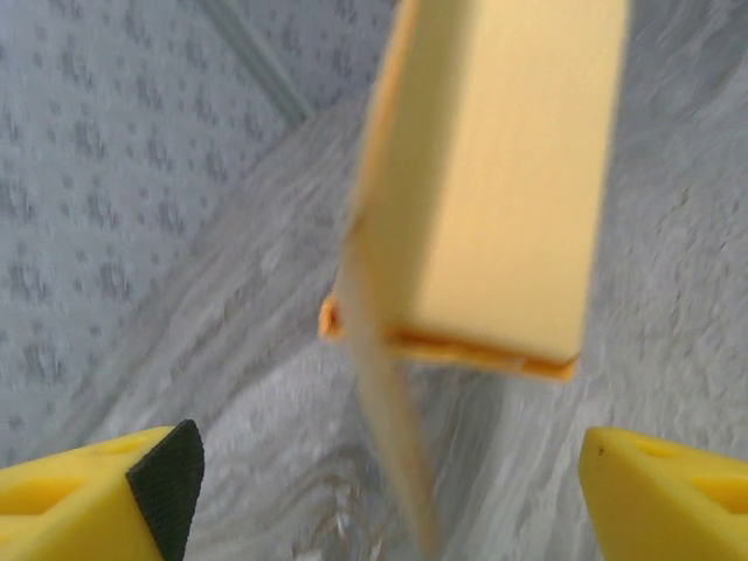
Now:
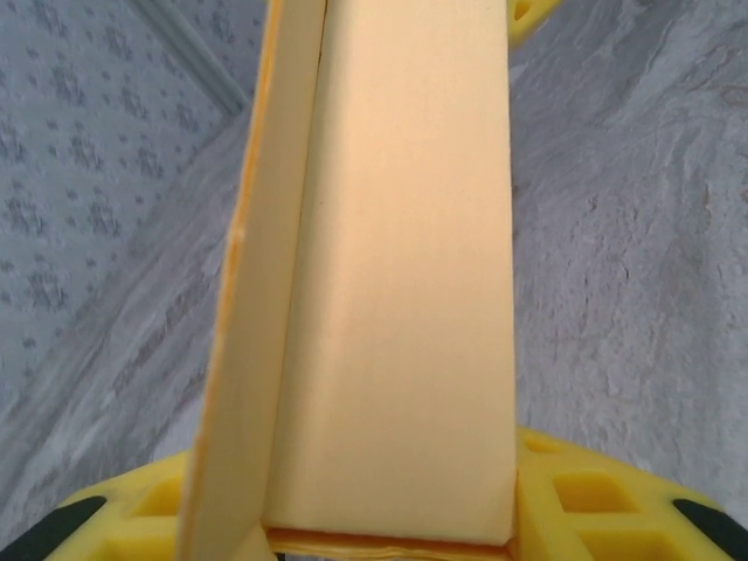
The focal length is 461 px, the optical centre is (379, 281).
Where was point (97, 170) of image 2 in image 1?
[168, 171]
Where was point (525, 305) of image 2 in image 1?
[605, 300]
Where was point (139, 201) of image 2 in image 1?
[204, 203]
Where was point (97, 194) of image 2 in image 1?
[166, 194]
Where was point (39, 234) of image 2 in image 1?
[111, 229]
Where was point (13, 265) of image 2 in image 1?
[87, 257]
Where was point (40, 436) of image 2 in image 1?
[99, 417]
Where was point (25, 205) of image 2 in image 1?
[102, 201]
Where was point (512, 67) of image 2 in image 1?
hidden
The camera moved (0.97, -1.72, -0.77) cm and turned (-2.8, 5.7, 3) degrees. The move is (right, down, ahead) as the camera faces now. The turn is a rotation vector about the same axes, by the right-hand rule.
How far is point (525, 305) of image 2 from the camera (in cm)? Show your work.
Match in image 1: (605, 300)
Lens distortion: small
Without the rotation = (605, 300) rotated by (2.8, -5.7, -3) degrees = (551, 267)
Disparity in y = 267 - 305 = -38 px
Pixels from centre = 267 - 281 = -14 px
Depth = (focal length × move down - pixels from centre × move ahead) / disparity = (461 × (-1.72) - (-14) × (-0.77)) / (-38) = (-792.92 - 10.78) / (-38) = -803.7 / (-38) = 21.2 cm
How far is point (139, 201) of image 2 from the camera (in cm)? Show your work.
Match in image 1: (204, 203)
Lens distortion: small
Without the rotation = (204, 203) rotated by (2.8, -5.7, -3) degrees = (143, 187)
Disparity in y = 187 - 201 = -14 px
Pixels from centre = 187 - 281 = -94 px
Depth = (focal length × move down - pixels from centre × move ahead) / disparity = (461 × (-1.72) - (-94) × (-0.77)) / (-14) = (-792.92 - 72.38) / (-14) = -865.3 / (-14) = 61.8 cm
